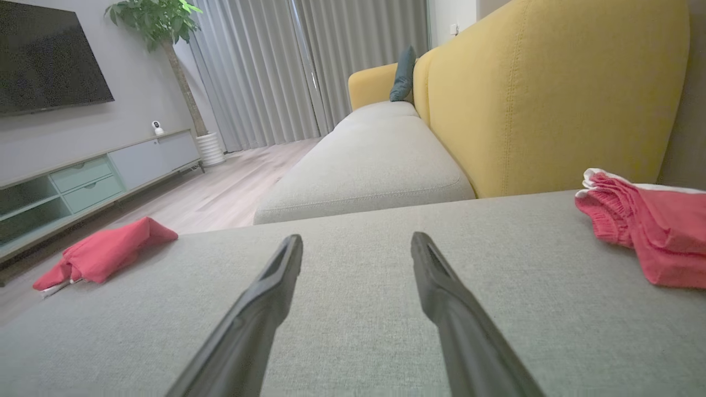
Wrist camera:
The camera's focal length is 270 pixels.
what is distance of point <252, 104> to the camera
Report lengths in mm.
3788
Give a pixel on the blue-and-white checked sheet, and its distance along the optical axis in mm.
Not in frame
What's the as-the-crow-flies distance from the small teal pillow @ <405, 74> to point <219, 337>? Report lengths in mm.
2503
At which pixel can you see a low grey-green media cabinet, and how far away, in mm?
<94, 176>, 1955 mm
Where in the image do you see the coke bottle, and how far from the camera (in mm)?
Can't see any coke bottle
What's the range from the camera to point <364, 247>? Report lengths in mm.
342
